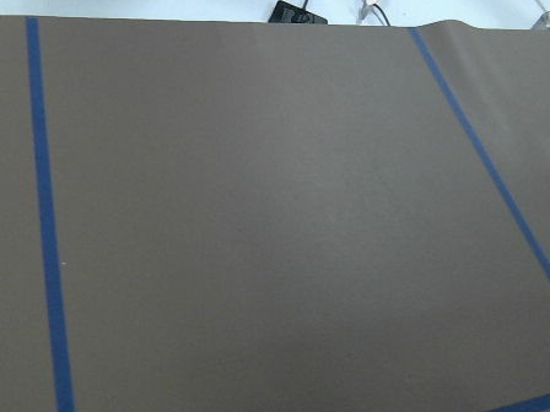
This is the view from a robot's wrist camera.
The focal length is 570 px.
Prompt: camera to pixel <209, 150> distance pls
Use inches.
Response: around 18.7 inches

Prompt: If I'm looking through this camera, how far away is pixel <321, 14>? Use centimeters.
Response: around 77.6 centimeters

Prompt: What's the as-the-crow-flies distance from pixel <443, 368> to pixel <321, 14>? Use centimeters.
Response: around 52.1 centimeters

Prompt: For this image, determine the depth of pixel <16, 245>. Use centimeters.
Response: around 38.7 centimeters

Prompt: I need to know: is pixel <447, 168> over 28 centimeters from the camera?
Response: yep

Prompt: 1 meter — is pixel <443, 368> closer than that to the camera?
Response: yep

